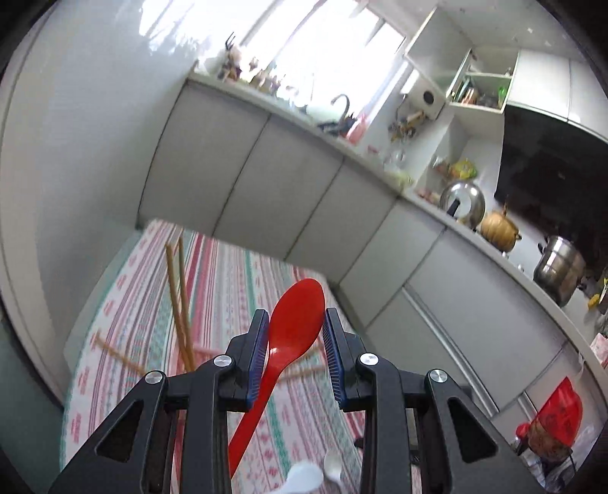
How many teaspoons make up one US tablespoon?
Three

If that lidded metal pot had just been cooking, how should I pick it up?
By its handles, with oven mitts

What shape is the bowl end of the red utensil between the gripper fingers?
Oval

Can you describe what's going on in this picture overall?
A black two-fingered gripper is positioned around a red spoon, above a surface covered with a striped, patterned cloth that also has chopsticks and other spoons on it. Behind it is a kitchen with pale cabinets, a cluttered counter and a bright window. The view is tilted, and an upper cabinet door is standing open.

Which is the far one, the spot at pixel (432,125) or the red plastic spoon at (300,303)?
The spot at pixel (432,125).

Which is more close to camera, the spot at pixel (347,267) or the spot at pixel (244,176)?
Should be the spot at pixel (244,176).

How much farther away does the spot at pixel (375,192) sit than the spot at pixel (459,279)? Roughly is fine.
by 40 centimetres

